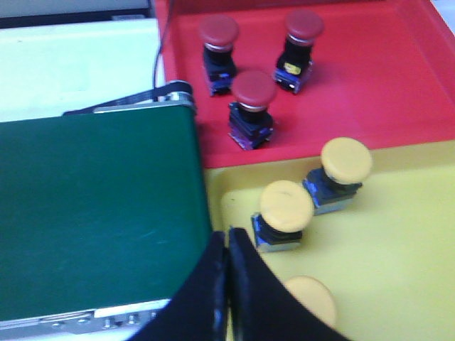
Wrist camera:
Would the red tray near (379,89) get closer to the centre if the camera's view shifted left? Format: JSON

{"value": "no"}

In pixel coordinates where y counts downward from the top row, which of the red button near (218,30) or the yellow button near (286,204) has the larger y value? Format: JSON

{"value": "the yellow button"}

Reading the photo row by row from the bottom, which of the red button near (218,30) or the yellow button near (286,204) would you reach first? Format: JSON

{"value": "the yellow button"}

